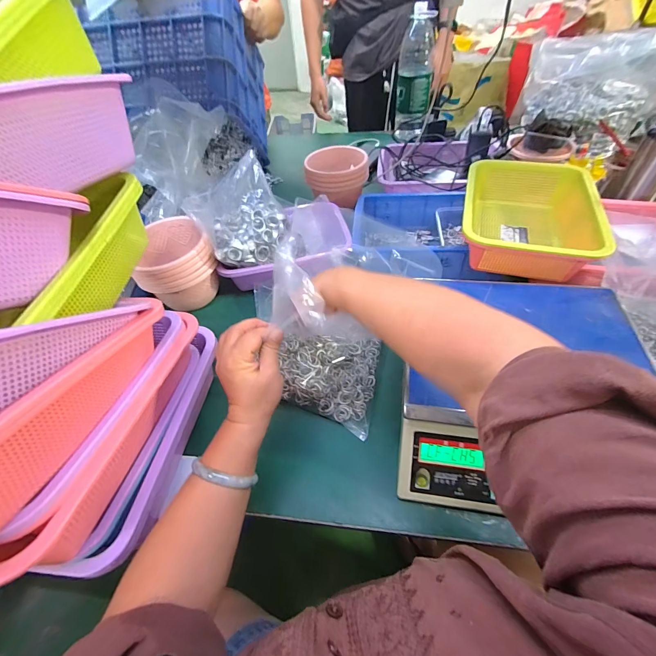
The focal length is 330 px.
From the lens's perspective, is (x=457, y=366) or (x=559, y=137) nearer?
(x=457, y=366)

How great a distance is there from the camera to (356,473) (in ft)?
1.375

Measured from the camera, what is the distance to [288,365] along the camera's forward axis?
0.494 m

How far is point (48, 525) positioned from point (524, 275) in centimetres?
61.2

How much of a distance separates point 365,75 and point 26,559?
142.3 centimetres

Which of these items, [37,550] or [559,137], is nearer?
[37,550]

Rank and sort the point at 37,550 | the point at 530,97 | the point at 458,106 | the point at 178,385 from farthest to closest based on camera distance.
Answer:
the point at 458,106
the point at 530,97
the point at 178,385
the point at 37,550

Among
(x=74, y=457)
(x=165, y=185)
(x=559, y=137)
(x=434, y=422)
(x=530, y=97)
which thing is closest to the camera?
(x=74, y=457)

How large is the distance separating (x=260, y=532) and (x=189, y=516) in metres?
0.807

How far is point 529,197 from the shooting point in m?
0.615

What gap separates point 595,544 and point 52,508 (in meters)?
0.347

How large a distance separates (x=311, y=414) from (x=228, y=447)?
166 millimetres

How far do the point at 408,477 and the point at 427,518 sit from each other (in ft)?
0.164

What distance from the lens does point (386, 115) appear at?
3.865ft

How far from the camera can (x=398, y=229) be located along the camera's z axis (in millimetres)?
727

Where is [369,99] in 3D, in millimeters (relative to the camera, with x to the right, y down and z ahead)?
(151, -826, 1177)

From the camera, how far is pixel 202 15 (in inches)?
26.50

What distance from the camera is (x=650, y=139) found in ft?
1.829

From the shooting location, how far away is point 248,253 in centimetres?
57.4

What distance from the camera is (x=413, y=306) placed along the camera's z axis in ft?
0.921

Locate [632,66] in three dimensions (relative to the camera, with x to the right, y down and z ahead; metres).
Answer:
(0.691, -0.594, 0.739)

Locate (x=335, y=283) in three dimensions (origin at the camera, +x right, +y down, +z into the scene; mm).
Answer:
(9, -49, 359)
